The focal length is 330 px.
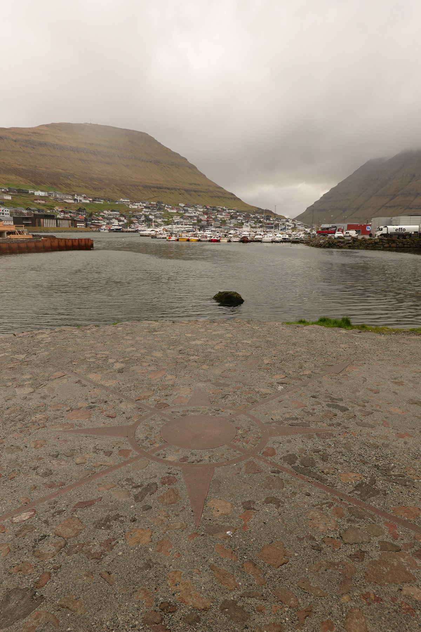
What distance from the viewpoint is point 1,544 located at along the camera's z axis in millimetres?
2785

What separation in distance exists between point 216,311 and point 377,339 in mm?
9990

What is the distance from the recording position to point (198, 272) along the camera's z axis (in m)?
40.1

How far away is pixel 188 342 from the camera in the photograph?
8.88 metres

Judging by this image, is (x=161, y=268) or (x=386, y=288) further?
(x=161, y=268)

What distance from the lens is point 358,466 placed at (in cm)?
379

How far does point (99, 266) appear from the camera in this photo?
45656mm

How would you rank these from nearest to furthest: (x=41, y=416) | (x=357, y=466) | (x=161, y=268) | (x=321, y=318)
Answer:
(x=357, y=466) < (x=41, y=416) < (x=321, y=318) < (x=161, y=268)

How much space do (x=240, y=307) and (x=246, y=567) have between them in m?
17.9

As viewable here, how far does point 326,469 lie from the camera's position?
12.2 ft

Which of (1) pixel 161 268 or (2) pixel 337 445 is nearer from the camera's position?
(2) pixel 337 445

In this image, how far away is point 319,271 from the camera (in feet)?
146

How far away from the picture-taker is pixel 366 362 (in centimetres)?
738

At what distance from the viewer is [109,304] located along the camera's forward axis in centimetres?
2081

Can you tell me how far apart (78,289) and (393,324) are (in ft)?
74.5

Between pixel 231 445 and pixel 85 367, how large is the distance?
4.04 m

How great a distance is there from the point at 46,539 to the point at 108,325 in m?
8.47

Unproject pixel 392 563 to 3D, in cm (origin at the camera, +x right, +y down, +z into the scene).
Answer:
(145, 197, 262)

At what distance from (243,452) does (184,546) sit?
1458 millimetres

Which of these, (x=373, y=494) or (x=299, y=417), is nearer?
(x=373, y=494)

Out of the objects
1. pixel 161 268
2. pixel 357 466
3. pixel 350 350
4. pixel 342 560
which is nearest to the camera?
pixel 342 560

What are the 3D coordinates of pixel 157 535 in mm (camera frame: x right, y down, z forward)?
(-464, 1917, 2871)

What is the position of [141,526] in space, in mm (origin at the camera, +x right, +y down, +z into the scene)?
(-623, 1893, 2957)
